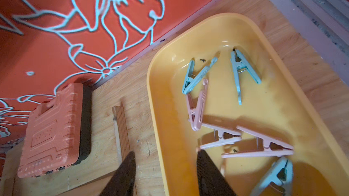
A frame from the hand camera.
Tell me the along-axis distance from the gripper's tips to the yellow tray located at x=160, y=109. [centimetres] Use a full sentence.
In the gripper's forward direction, the gap from the tips to the yellow tray located at x=160, y=109 measures 10.8 centimetres.
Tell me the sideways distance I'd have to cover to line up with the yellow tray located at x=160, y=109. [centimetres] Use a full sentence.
For the fingers to line up with the yellow tray located at x=160, y=109, the hand should shift 1.3 centimetres to the left.
